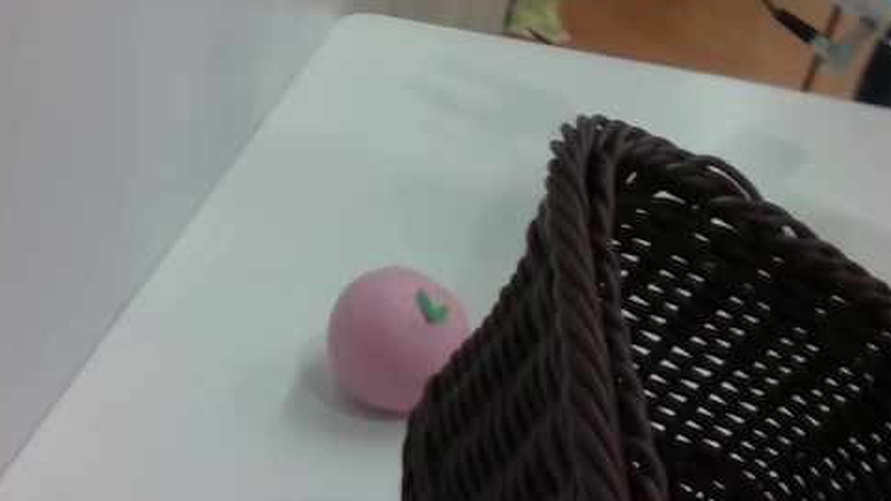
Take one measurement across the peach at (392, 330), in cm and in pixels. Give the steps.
Real span ≈ 7.0 cm
Edge pixels: (346, 393), (431, 278)
Span in the image = sqrt((431 - 346)^2 + (393 - 278)^2) = 143 px
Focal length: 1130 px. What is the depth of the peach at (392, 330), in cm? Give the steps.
Depth = focal length * real span / span in the image = 1130 * 7.0 / 143 = 55.3 cm
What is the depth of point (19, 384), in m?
0.498
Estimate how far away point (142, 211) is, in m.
0.598
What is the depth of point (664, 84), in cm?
93.0
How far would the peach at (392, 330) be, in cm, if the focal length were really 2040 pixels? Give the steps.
Depth = focal length * real span / span in the image = 2040 * 7.0 / 143 = 99.9 cm
